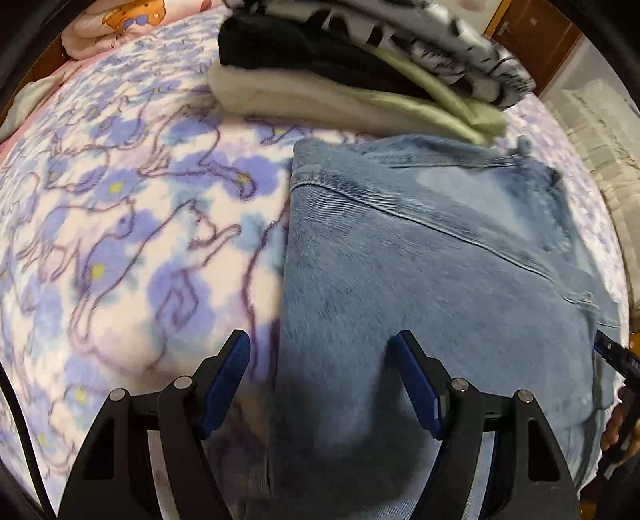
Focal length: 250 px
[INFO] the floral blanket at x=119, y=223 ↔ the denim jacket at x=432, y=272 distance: 204 mm
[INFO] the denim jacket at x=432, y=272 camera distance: 135 mm
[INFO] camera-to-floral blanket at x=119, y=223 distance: 124 mm
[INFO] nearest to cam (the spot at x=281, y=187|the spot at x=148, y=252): The spot at x=148, y=252
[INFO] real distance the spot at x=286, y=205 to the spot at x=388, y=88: 125 mm
